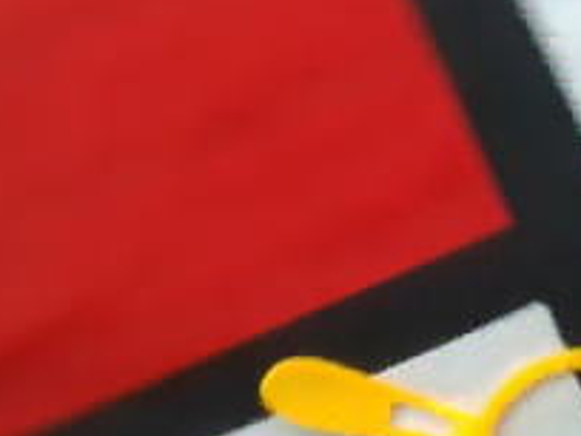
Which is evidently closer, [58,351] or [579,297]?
[579,297]

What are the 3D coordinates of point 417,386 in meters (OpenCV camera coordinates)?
(0.031, 0.041, 0.314)

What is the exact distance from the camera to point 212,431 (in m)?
0.324

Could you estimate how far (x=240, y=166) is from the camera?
1.049 ft

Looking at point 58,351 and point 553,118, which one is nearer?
point 553,118

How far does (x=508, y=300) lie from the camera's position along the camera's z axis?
0.309 m

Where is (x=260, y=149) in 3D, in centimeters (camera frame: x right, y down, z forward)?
(-0.7, -1.7, 31.9)

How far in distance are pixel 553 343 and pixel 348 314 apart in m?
0.051

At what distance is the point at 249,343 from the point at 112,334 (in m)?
0.034

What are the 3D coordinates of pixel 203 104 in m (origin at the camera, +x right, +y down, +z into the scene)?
(-0.021, -0.028, 0.321)

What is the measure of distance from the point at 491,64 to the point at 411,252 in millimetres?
50

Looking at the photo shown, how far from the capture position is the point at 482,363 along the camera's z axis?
0.311 metres

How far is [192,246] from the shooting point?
1.059ft

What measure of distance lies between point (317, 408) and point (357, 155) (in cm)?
6.3

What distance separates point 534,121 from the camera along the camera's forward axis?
1.004 feet

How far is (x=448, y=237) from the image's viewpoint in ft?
1.020

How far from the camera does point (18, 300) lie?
0.331m

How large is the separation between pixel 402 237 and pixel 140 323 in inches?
2.71

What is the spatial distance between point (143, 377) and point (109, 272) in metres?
0.027

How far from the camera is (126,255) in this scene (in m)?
0.326
